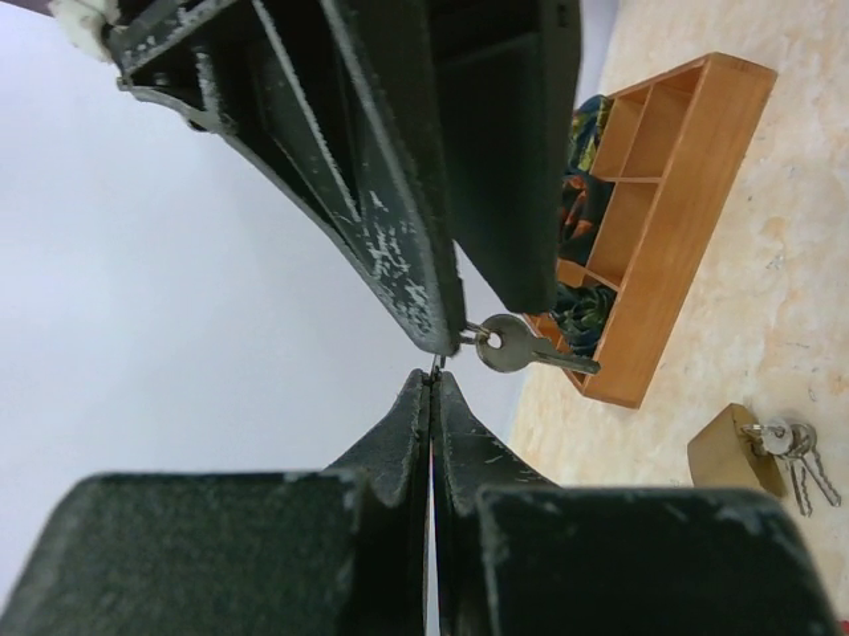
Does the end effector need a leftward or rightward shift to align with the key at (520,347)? right
